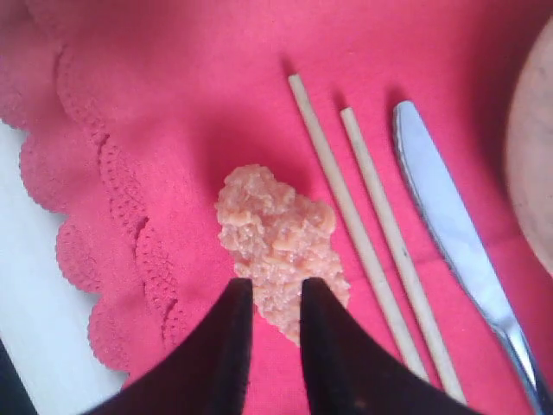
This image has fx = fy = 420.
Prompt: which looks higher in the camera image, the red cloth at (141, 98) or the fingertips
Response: the red cloth at (141, 98)

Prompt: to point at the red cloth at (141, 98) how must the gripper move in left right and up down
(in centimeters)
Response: 5.1 to the left; 4.7 up

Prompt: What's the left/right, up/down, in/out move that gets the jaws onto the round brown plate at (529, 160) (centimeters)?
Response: 9.8 to the right; 2.6 up; 5.5 forward

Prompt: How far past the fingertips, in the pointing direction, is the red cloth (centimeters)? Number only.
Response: 6.7

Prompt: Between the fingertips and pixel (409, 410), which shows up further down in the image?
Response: pixel (409, 410)

